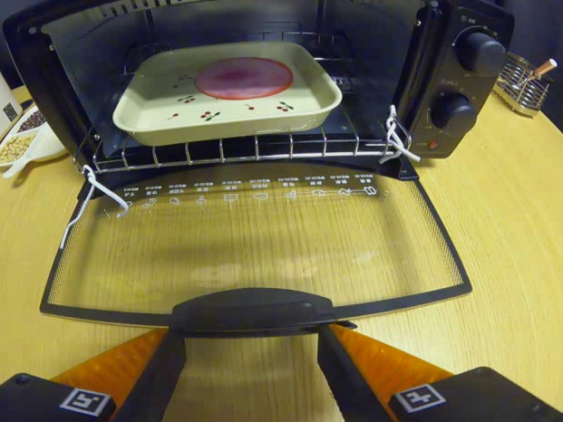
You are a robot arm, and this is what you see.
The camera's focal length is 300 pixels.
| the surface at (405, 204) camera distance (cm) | 23.2 |
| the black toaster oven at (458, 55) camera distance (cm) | 14.3 |
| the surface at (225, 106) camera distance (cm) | 18.2 |
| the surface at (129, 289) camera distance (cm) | 17.8 |
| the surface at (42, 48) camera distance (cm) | 10.5 |
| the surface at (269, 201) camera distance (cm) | 22.5 |
